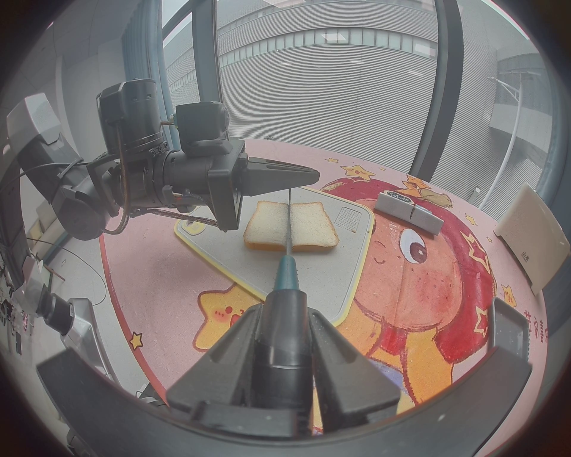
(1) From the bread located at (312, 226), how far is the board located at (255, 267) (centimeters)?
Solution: around 8.1 centimeters
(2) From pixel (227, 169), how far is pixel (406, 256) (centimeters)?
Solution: around 21.9 centimeters
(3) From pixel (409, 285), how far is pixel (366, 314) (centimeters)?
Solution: around 6.8 centimeters
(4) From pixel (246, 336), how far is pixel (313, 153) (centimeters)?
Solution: around 45.0 centimeters
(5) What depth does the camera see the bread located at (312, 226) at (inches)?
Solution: around 7.2 inches
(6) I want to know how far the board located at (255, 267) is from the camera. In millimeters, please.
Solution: around 159 millimeters
